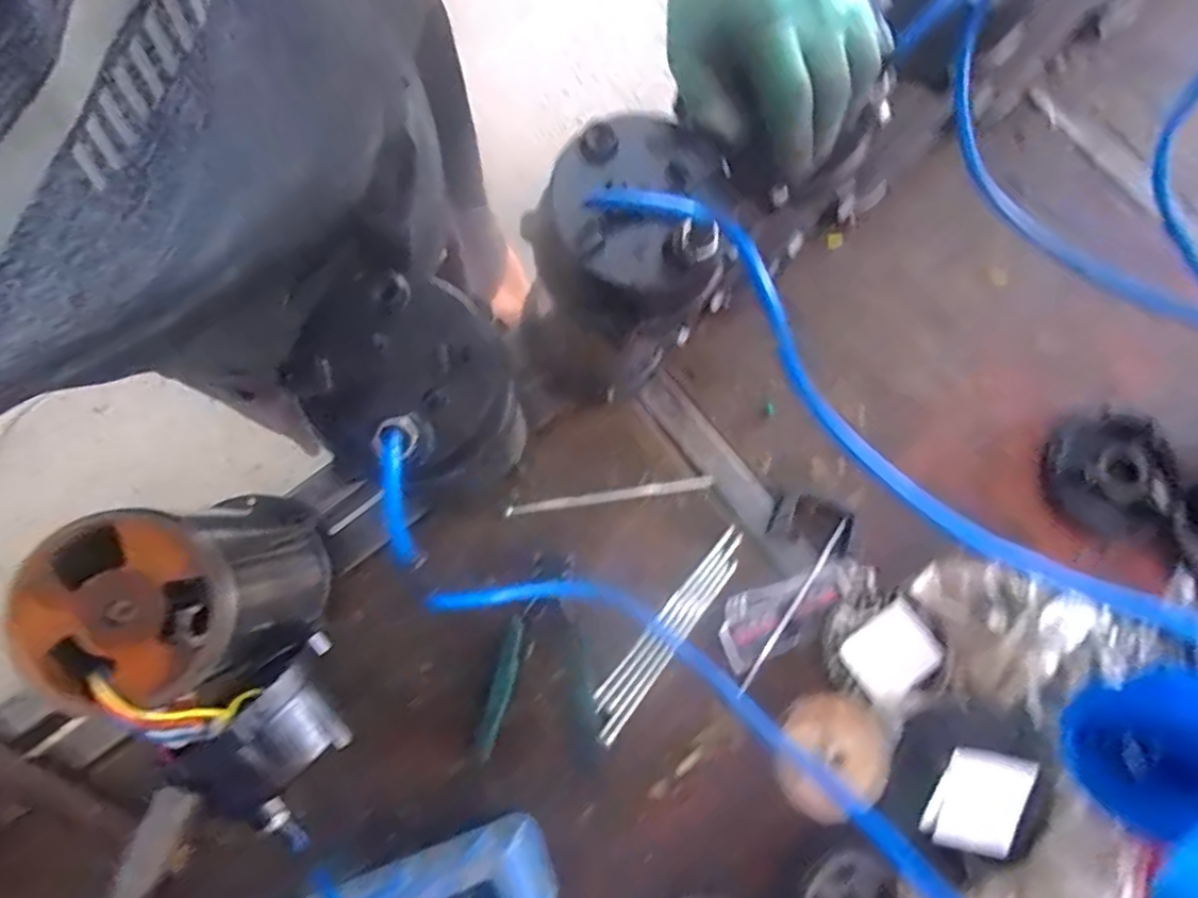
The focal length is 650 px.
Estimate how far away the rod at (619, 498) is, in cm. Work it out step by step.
Endpoints: (504, 514), (713, 480)
Actual span ≈ 19.5 cm
Span in the image = √((713 − 504)² + (514 − 480)²) = 212 px
Distance from the camera = focal length × actual span / span in the image = 650 × 19.5 / 212 = 59.8 cm
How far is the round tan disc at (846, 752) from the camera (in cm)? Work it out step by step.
Endpoints: (831, 692), (831, 825)
Actual span ≈ 10.9 cm
Span in the image = 825 − 692 = 133 px
Distance from the camera = focal length × actual span / span in the image = 650 × 10.9 / 133 = 53.3 cm
